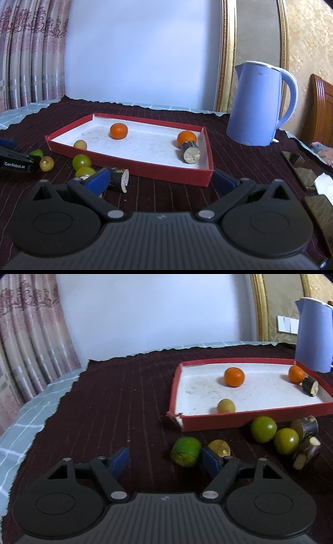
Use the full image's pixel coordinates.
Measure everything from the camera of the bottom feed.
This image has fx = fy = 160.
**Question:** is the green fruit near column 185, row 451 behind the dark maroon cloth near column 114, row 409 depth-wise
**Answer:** No.

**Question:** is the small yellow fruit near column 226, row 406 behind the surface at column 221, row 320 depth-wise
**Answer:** No.

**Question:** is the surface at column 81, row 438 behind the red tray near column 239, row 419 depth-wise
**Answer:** Yes.

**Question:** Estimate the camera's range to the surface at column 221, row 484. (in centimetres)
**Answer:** The surface at column 221, row 484 is at a depth of 6.7 centimetres.

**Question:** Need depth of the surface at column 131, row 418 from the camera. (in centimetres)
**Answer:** The surface at column 131, row 418 lies at roughly 26.0 centimetres from the camera.

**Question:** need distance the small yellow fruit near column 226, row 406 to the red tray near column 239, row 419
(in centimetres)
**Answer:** A straight line from the small yellow fruit near column 226, row 406 to the red tray near column 239, row 419 would be 2.9 centimetres long.

